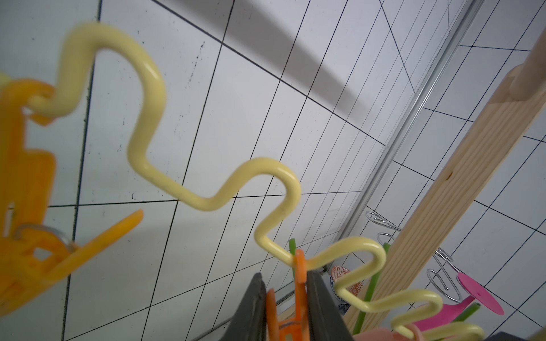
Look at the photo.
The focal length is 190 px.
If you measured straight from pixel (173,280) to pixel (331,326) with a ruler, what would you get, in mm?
281 millimetres
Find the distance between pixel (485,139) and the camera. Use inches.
9.4 inches
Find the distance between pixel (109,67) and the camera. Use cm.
13.2 centimetres
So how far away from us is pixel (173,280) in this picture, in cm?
26.7 centimetres
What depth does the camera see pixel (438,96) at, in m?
0.534 metres
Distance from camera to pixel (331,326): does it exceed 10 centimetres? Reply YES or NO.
NO
